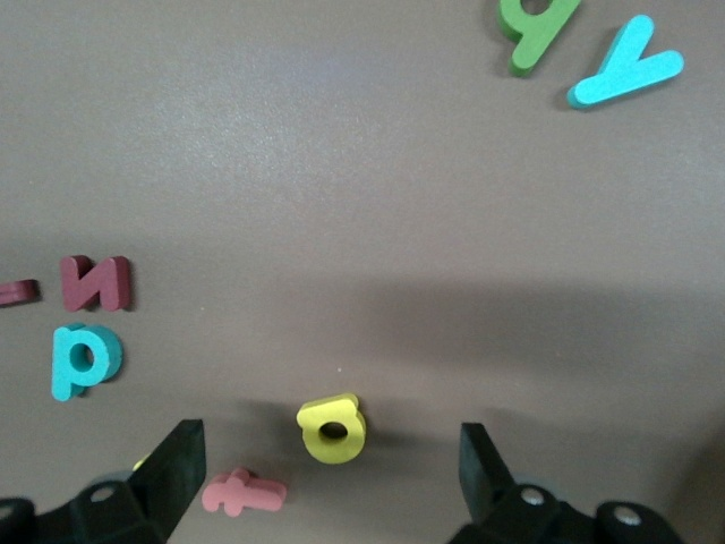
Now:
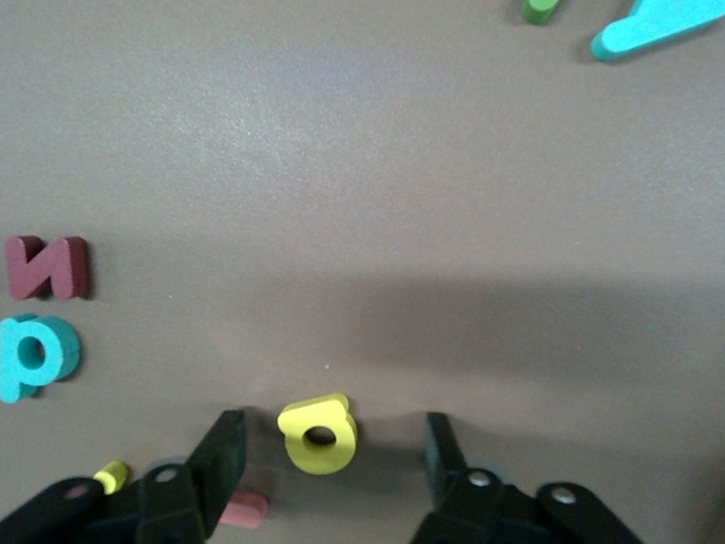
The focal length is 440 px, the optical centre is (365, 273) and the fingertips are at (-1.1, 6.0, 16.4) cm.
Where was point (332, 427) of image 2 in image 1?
[343, 422]
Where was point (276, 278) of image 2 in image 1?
[295, 292]
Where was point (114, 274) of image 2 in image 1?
[153, 289]
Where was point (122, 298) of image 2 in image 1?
[160, 310]
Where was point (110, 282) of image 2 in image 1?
[149, 296]
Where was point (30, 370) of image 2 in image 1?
[80, 372]
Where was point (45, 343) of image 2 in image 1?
[94, 349]
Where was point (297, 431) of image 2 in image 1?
[313, 426]
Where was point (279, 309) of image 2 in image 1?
[297, 320]
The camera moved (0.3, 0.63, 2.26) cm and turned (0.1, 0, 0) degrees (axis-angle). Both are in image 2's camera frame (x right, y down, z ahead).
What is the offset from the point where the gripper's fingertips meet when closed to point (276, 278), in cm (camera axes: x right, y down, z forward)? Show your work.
In image 1: (295, 292)
Lens distortion: small
Without the rotation = (295, 292) rotated by (-0.1, 0, 0) degrees = (295, 293)
Parallax in x = 295 - 276 = 19 px
Pixels from centre = 295 - 365 = -70 px
Depth = (focal length · move right - pixels from centre · move ahead) / parallax = (440 · 0.3 - (-70) · 2.26) / 19 = (132 - (-158.2)) / 19 = 290.2 / 19 = 15.3 cm
Right of the camera = (x - centre x) · depth / focal length = (276 - 365) · 15.3 / 440 = -3.1 cm
Down from the camera = (y - centre y) · depth / focal length = (278 - 273) · 15.3 / 440 = 0.2 cm
Offset = (right, down, depth) - fingertips = (-3.1, 0.2, 15.3) - (-1.1, 6.0, 16.4) = (-2.0, -5.8, -1.1) cm
Between the fingers? no
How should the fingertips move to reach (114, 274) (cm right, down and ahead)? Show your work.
In image 1: (153, 289)
Lens distortion: small
Without the rotation = (153, 289) rotated by (-0.1, 0, 0) degrees = (153, 290)
Parallax in x = 153 - 114 = 39 px
Pixels from centre = 153 - 365 = -212 px
Depth = (focal length · move right - pixels from centre · move ahead) / parallax = (440 · 0.3 - (-212) · 2.26) / 39 = (132 - (-479.12)) / 39 = 611.12 / 39 = 15.7 cm
Right of the camera = (x - centre x) · depth / focal length = (114 - 365) · 15.7 / 440 = -9.0 cm
Down from the camera = (y - centre y) · depth / focal length = (274 - 273) · 15.7 / 440 = 0.0 cm
Offset = (right, down, depth) - fingertips = (-9.0, 0.0, 15.7) - (-1.1, 6.0, 16.4) = (-7.9, -6.0, -0.7) cm
Between the fingers? no
